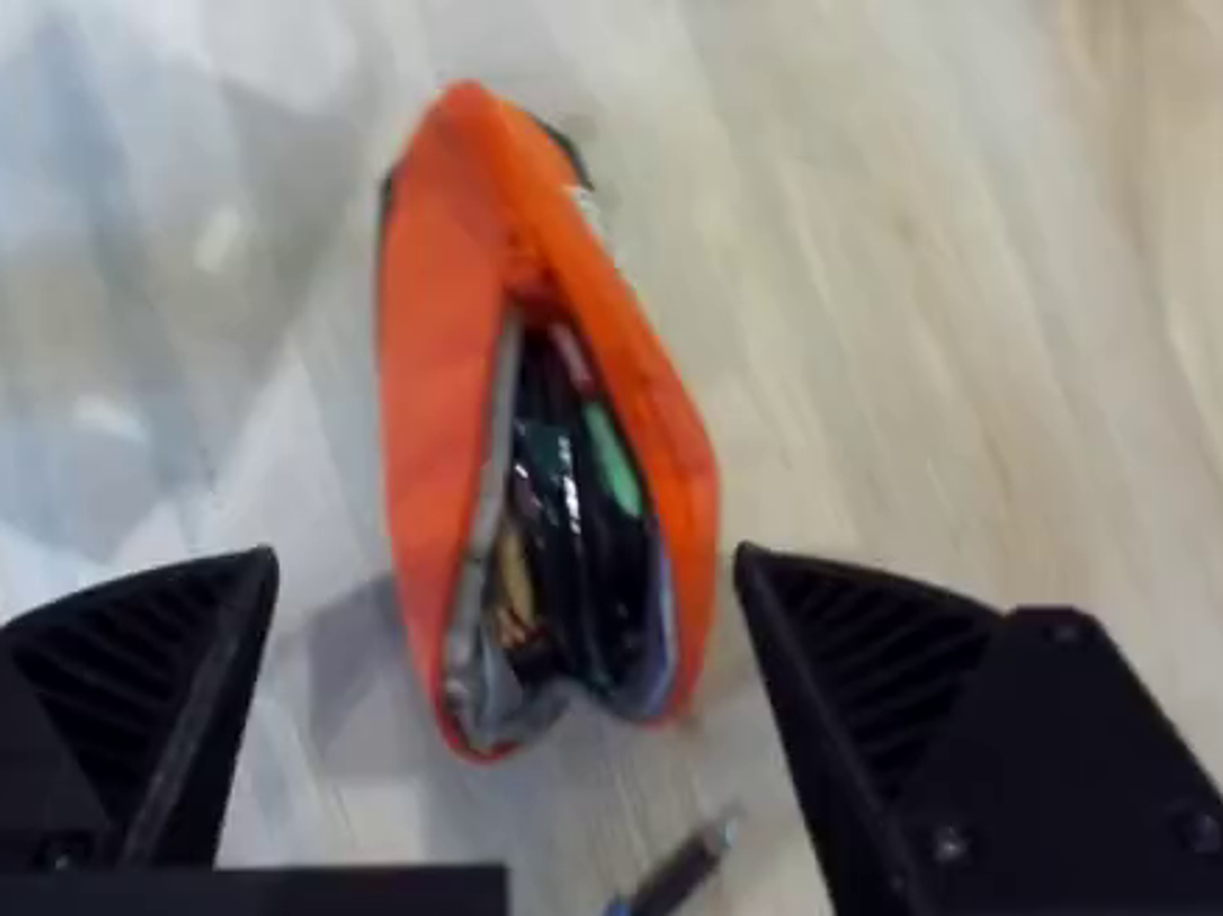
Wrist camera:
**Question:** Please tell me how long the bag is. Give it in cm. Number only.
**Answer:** 20.6

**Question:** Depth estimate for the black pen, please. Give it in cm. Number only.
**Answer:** 37.8

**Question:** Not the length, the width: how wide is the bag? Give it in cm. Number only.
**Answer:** 10.2

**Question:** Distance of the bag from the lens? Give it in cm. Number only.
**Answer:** 35.7

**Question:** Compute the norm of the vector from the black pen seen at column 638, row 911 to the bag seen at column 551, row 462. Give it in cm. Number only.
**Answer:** 17.1

